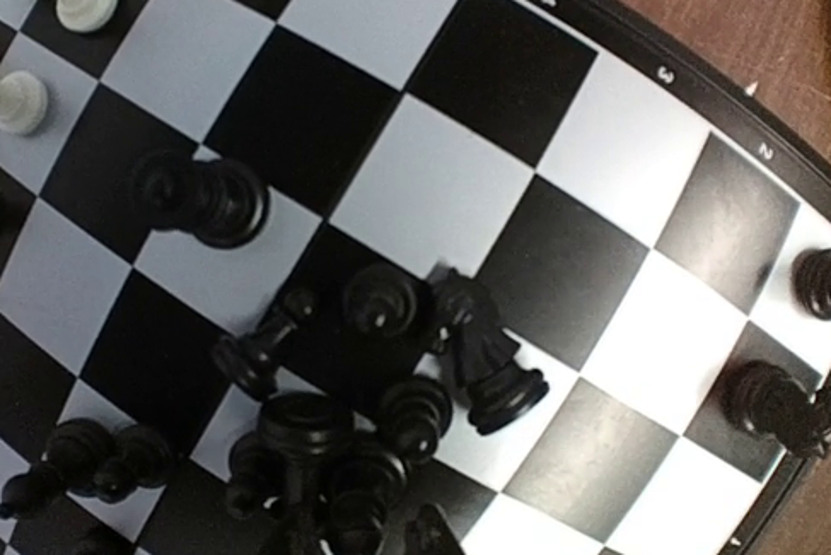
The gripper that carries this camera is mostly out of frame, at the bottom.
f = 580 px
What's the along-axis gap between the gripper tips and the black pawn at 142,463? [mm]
18 mm
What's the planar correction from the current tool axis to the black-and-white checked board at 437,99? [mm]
right 15 mm; up 63 mm
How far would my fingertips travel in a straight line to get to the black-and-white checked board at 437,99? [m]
0.086 m
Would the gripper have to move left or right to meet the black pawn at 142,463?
left
